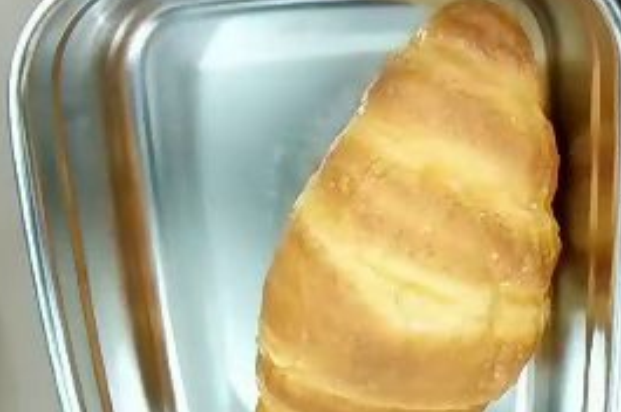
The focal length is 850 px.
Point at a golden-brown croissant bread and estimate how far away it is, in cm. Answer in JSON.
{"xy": [404, 300], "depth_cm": 18.4}
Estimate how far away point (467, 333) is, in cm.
18.7
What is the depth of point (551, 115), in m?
0.21
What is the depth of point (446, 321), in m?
0.19
